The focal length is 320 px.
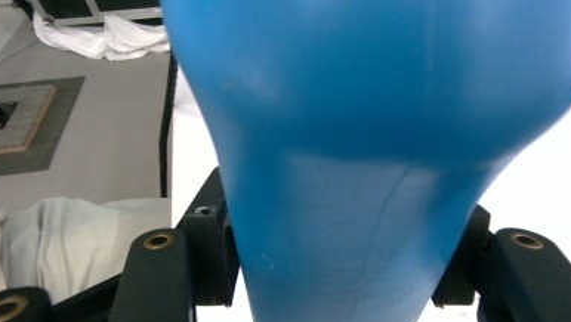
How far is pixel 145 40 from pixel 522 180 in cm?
179.8

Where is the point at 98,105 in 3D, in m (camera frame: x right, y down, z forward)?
(-0.849, -0.252, 1.469)

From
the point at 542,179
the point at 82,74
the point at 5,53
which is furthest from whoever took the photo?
the point at 5,53

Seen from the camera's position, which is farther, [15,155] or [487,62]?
[15,155]

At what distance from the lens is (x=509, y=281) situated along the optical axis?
5.9 cm

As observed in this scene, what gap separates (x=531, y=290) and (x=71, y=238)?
504 millimetres

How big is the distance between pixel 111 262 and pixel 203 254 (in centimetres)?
42.4

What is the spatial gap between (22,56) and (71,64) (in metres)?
0.307

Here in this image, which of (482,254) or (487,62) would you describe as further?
(482,254)

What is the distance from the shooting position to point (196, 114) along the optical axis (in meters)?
0.411

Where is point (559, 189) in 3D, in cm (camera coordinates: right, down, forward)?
(28.2, 3.0, 32.3)

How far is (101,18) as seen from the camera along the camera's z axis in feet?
5.752

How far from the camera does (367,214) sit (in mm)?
50

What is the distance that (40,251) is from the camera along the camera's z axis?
0.412m

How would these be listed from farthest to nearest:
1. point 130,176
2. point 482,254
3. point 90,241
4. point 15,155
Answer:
point 15,155, point 130,176, point 90,241, point 482,254

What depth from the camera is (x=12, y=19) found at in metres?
2.050

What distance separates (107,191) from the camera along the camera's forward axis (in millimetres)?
1153

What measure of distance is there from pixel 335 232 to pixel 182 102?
409 mm

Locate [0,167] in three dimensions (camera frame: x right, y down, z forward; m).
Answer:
(-1.089, 0.026, 1.239)

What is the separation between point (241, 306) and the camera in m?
0.258

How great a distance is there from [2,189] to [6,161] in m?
0.141

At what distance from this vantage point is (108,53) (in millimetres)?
1716

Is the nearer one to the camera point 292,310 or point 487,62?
point 487,62
